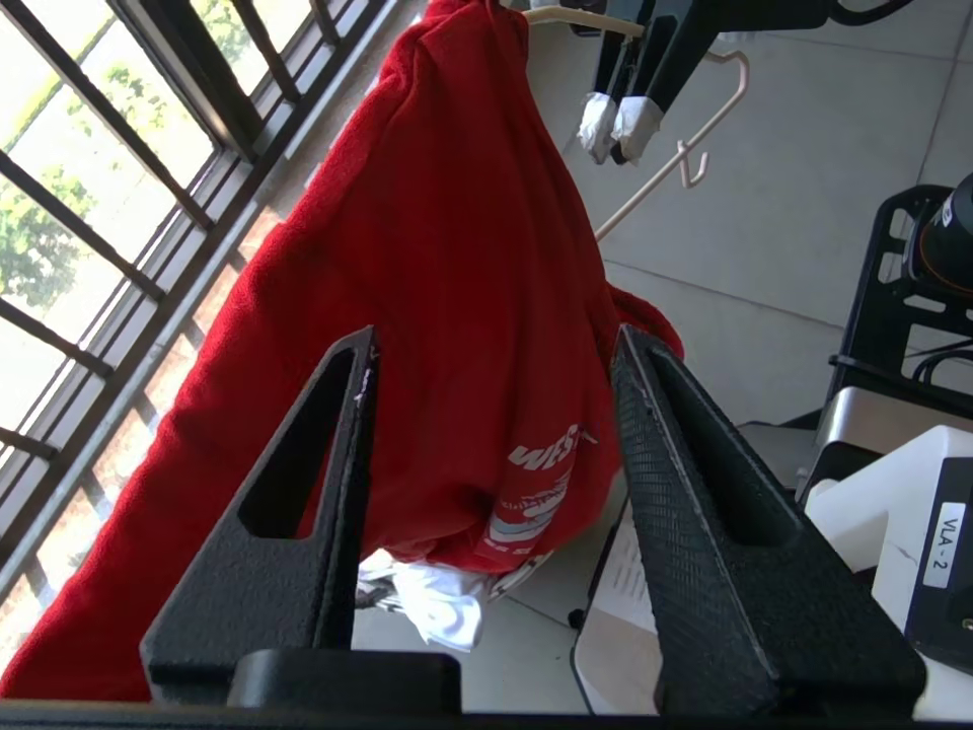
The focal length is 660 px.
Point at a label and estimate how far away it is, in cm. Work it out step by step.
Position in the image: (943, 544)
Edges: (934, 586), (955, 501)
Size in pixels = sqrt((955 - 934)**2 + (586 - 501)**2) = 88 px
True size ~ 4.0 cm
Depth = focal length * true size / size in pixels = 660 * 4.0 / 88 = 30.0 cm
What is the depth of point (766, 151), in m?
1.19
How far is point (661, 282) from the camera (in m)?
1.15
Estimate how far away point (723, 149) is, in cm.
122.1
